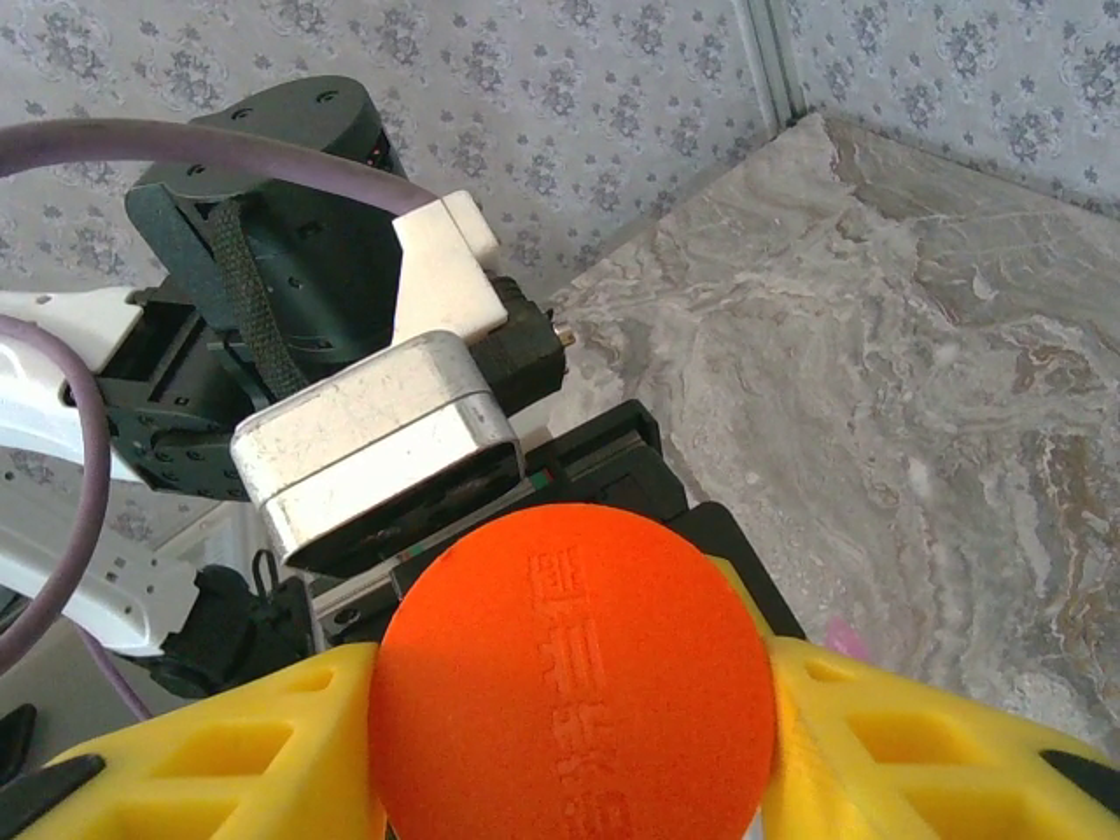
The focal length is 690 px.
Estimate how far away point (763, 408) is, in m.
0.555
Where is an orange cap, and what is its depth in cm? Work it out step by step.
Position in the image: (573, 690)
Endpoints: (373, 672), (769, 672)
Size in the image = 769 - 373 = 396 px
Physical size ≈ 4.6 cm
Distance from the camera = focal length * physical size / size in the image = 690 * 4.6 / 396 = 8.0 cm
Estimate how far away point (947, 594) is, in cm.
41.0
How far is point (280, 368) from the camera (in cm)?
16.9
